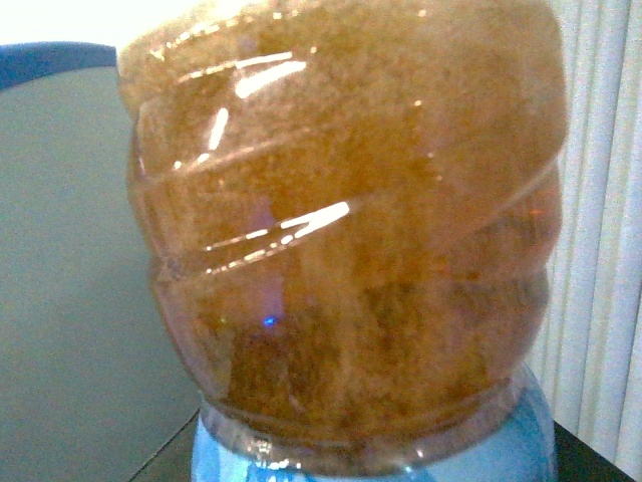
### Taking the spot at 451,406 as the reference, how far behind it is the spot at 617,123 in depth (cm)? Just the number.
23.6

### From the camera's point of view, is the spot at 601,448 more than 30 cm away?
yes

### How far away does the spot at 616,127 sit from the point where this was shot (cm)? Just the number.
32.2

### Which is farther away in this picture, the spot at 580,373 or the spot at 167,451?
spot at 580,373

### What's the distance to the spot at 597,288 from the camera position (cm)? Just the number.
36.5

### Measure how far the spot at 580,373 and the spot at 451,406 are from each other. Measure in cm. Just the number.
41.3

